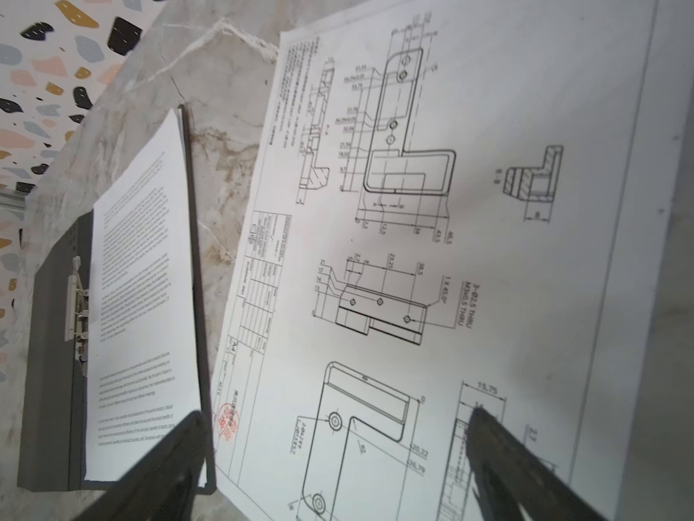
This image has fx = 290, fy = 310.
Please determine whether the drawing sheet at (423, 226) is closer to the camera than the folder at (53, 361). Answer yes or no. Yes.
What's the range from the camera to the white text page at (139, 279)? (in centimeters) 28.2 cm.
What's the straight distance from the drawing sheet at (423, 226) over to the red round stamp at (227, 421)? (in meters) 0.171 m.
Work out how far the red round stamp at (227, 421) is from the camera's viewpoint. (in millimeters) 191 mm.
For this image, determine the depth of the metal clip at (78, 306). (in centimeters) 33.2 cm.
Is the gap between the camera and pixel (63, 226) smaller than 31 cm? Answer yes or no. No.
